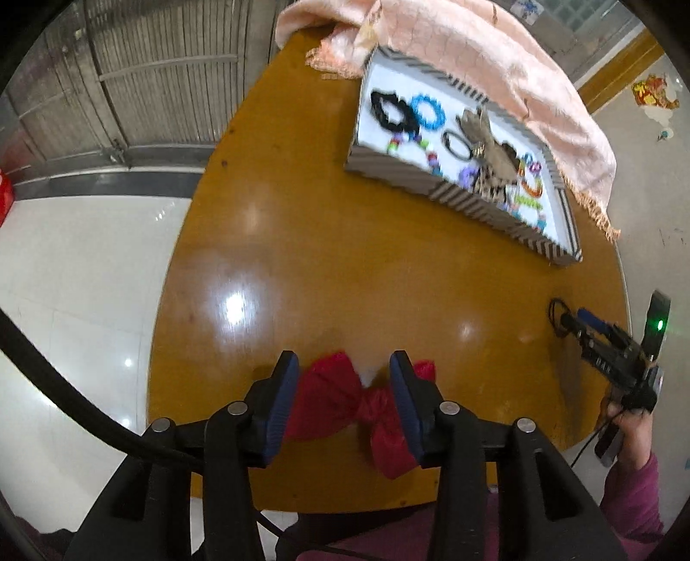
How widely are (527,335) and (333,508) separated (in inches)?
9.62

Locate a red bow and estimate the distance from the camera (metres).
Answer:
(345, 401), 0.150 metres

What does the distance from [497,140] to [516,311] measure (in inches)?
10.03

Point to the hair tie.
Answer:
[556, 313]

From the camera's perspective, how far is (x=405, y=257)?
0.207m

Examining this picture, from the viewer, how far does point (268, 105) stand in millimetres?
212

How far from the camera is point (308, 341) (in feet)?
0.566

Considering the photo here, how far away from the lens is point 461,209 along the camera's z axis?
227 mm

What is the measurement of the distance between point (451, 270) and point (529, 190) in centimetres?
22.2

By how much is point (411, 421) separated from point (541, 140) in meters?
0.486

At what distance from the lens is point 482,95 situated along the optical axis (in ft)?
0.895

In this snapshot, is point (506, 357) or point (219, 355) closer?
point (219, 355)

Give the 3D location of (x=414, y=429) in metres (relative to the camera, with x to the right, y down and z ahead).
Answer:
(0.022, 0.044, 0.074)

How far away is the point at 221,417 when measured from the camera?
6.8 centimetres

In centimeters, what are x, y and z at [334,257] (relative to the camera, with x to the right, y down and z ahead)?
(-0.8, -2.3, 19.1)

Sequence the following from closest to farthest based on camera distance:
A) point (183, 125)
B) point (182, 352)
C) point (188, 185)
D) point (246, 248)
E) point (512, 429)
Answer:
point (512, 429)
point (182, 352)
point (246, 248)
point (183, 125)
point (188, 185)

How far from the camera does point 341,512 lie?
0.148 meters

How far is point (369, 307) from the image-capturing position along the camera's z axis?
189 millimetres

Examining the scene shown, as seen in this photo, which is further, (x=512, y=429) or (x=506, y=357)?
(x=506, y=357)
